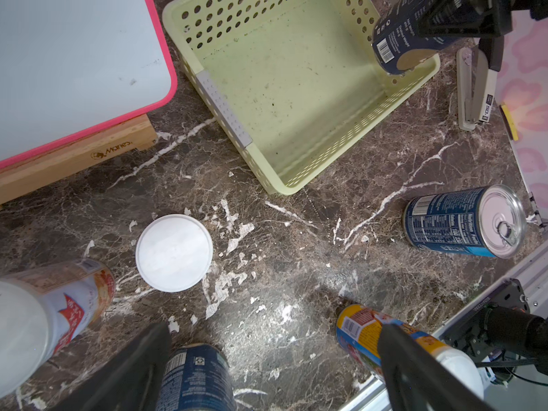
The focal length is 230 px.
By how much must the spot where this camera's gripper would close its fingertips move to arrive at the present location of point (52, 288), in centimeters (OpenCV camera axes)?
(-15.6, 0.5, 6.7)

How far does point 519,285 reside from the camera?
0.43m

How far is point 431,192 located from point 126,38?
1.516 ft

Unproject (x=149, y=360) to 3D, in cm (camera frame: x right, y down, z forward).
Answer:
(-4.2, 4.9, 7.8)

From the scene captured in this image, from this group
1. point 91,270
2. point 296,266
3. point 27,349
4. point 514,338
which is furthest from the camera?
point 514,338

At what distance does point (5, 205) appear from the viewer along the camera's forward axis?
0.24 m

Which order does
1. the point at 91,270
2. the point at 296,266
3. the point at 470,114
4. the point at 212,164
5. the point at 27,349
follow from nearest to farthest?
the point at 27,349 < the point at 91,270 < the point at 212,164 < the point at 296,266 < the point at 470,114

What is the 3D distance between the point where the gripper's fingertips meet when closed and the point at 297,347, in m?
0.25

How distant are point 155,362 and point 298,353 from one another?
27.7 centimetres

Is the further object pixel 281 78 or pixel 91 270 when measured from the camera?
pixel 281 78

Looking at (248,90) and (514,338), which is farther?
(514,338)

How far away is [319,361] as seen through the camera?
319 millimetres

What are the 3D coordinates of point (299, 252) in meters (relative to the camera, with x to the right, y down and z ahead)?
(0.036, 0.062, 0.324)

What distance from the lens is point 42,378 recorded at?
0.767 feet

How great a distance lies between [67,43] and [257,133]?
198 mm

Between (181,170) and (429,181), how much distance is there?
1.329 feet

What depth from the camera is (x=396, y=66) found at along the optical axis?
0.957 ft

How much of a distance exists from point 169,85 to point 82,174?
139mm

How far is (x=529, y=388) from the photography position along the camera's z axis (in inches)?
16.84

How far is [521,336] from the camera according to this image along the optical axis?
1.154ft

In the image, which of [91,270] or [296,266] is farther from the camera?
[296,266]

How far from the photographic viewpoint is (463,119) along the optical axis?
43.0cm

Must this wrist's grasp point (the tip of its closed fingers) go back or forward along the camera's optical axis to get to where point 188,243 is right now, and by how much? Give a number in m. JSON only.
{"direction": "forward", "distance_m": 0.118}

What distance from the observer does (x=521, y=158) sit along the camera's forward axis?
1.783ft

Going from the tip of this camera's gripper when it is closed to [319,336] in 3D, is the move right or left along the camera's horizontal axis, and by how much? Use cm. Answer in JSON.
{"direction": "right", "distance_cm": 6.3}

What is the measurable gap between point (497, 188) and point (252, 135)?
0.32 meters

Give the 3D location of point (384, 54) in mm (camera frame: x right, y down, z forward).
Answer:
(140, -179, 292)
